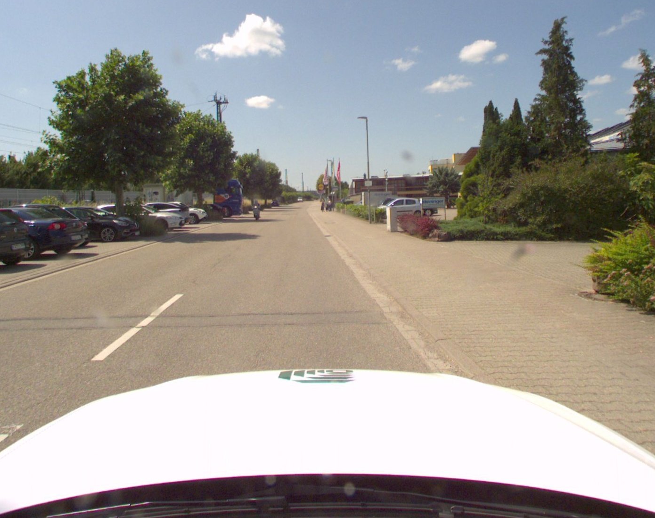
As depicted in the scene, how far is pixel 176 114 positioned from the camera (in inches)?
803

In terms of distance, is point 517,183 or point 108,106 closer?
point 517,183

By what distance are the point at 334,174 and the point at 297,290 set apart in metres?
67.1

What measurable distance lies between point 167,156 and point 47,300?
14.9 meters

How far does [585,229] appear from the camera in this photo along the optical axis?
15.0m

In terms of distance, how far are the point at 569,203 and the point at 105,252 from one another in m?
14.7

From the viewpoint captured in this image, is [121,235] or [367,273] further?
[121,235]

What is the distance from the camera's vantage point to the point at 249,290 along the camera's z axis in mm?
7796

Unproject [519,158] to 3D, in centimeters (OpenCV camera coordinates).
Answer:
(722, -376, 1717)

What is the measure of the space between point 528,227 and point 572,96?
644 cm

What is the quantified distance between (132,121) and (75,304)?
1453 centimetres

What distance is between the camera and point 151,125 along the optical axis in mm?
19864

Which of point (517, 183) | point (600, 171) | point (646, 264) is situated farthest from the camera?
point (517, 183)

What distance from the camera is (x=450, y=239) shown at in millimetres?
15917

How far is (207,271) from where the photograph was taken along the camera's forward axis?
32.7 ft

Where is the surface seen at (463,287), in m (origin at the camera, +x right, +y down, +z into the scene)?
(2.21, 0.43, 7.73)

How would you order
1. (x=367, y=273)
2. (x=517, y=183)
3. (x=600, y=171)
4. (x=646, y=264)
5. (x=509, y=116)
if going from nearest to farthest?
(x=646, y=264)
(x=367, y=273)
(x=600, y=171)
(x=517, y=183)
(x=509, y=116)

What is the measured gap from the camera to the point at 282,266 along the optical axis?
10573 mm

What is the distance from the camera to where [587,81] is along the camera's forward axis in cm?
1743

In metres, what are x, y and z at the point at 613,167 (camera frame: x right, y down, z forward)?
(8.80, -2.84, 14.27)

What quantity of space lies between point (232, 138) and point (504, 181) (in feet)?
83.5

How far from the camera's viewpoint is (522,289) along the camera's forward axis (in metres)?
7.49
